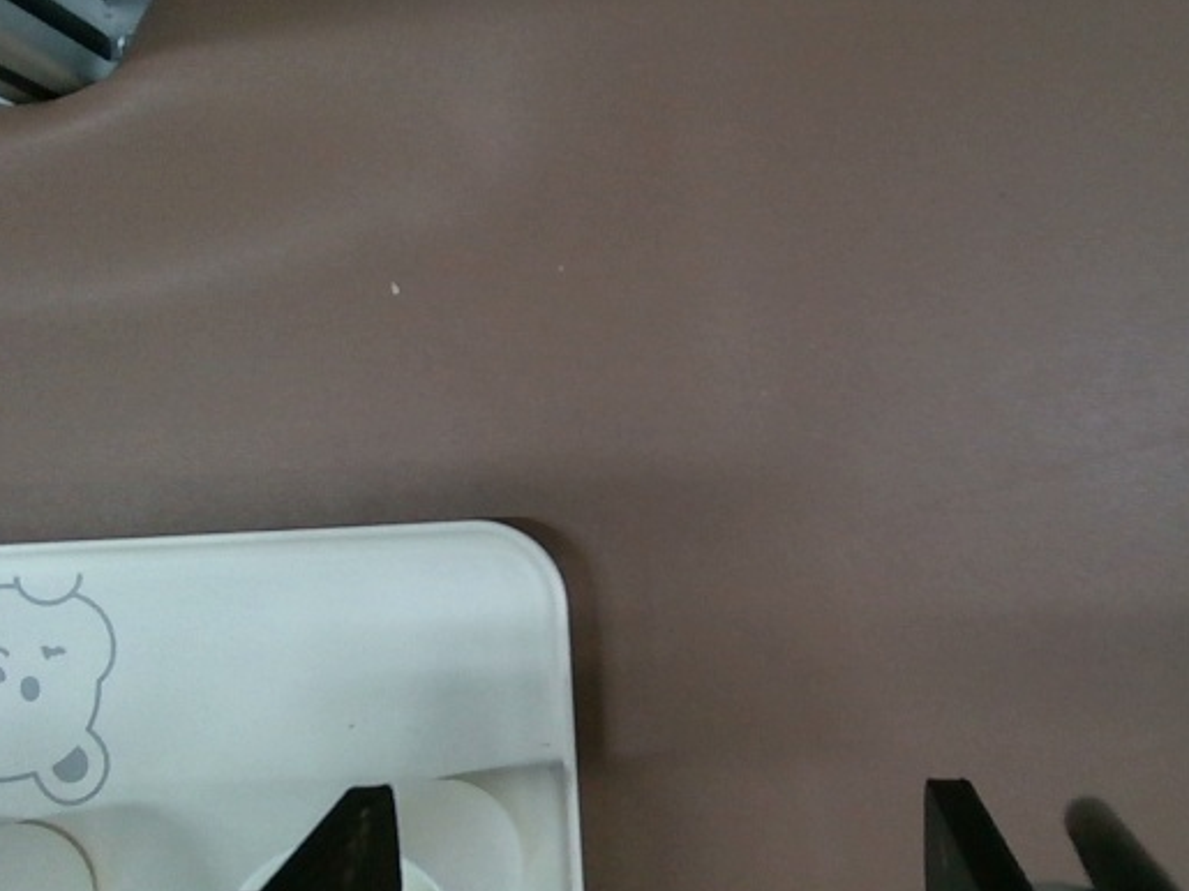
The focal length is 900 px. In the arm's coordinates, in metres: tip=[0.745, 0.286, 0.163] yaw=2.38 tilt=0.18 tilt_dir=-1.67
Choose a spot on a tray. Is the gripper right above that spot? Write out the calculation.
Tray: at (322, 608)
Where the gripper would land: (735, 642)
Offset right in the picture ≈ -0.157 m
Offset up in the picture ≈ 0.014 m
Picture right, in the arm's axes = (cos(yaw), sin(yaw)) = (cos(2.38), sin(2.38)) = (-0.724, 0.690)
Picture up, in the arm's axes = (-sin(yaw), cos(yaw)) = (-0.690, -0.724)
Move = offset right × picture right + offset up × picture up = -0.157 × (-0.724, 0.690) + 0.014 × (-0.690, -0.724) = (0.104, -0.118) m
Goal = tip + move = (0.745, 0.286) + (0.104, -0.118) = (0.849, 0.168) m
Length of the move = √(0.104² + (-0.118)²) = 0.157 m
Lined up (within 0.02 m)? 0.157 ≥ 0.02, so no
